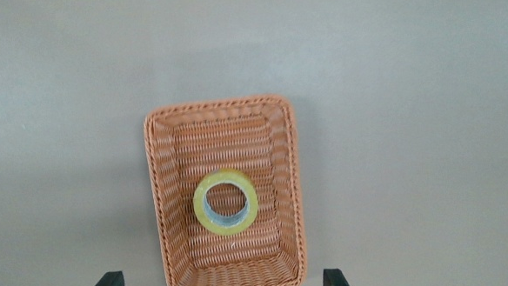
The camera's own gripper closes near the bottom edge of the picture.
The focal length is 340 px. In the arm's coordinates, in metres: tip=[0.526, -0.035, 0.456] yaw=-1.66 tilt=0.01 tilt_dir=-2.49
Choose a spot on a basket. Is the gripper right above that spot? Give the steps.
Basket: at (247, 134)
Where the gripper would land: (236, 156)
Gap right in the image: about 0.020 m
Gap up in the image: about 0.040 m
Image right, in the arm's axes = (cos(yaw), sin(yaw)) = (cos(-1.66), sin(-1.66)) = (-0.089, -0.996)
Image up, in the arm's axes = (-sin(yaw), cos(yaw)) = (0.996, -0.089)
Move = gap right * image right + gap up * image up = 0.020 * (-0.089, -0.996) + 0.040 * (0.996, -0.089) = (0.038, -0.023) m
Target = tip + move = (0.526, -0.035) + (0.038, -0.023) = (0.564, -0.058) m
Length of the move = sqrt(0.038^2 + (-0.023)^2) = 0.044 m
Lined up (within 0.02 m)? 0.044 >= 0.02, so no
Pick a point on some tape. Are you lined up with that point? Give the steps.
Tape: at (218, 223)
Where the gripper would land: (236, 156)
Gap right in the image: about -0.032 m
Gap up in the image: about -0.112 m
Image right, in the arm's axes = (cos(yaw), sin(yaw)) = (cos(-1.66), sin(-1.66)) = (-0.089, -0.996)
Image up, in the arm's axes = (-sin(yaw), cos(yaw)) = (0.996, -0.089)
Move = gap right * image right + gap up * image up = -0.032 * (-0.089, -0.996) + (-0.112) * (0.996, -0.089) = (-0.109, 0.042) m
Target = tip + move = (0.526, -0.035) + (-0.109, 0.042) = (0.417, 0.007) m
Length of the move = sqrt((-0.109)^2 + 0.042^2) = 0.117 m
Lined up (within 0.02 m)? 0.117 >= 0.02, so no
